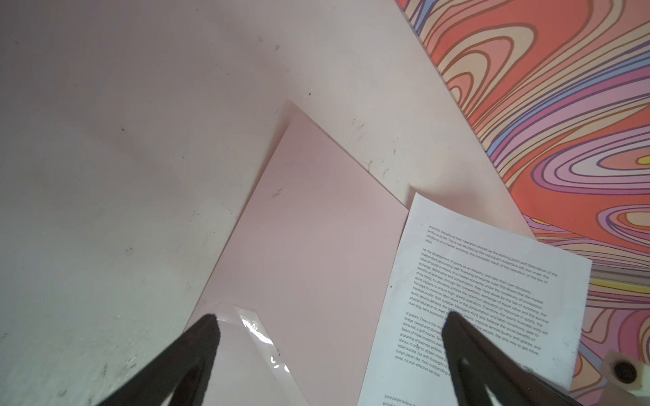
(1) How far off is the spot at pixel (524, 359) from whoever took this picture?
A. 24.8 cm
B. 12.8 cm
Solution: A.
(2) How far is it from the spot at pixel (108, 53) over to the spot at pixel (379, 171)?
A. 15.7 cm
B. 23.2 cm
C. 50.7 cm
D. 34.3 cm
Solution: B.
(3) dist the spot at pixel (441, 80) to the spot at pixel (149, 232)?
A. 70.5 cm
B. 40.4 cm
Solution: B.
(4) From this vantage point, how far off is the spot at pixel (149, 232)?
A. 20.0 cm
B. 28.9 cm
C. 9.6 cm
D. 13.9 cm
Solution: D.
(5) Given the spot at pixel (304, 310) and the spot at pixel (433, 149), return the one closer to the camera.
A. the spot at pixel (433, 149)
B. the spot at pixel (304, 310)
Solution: B.
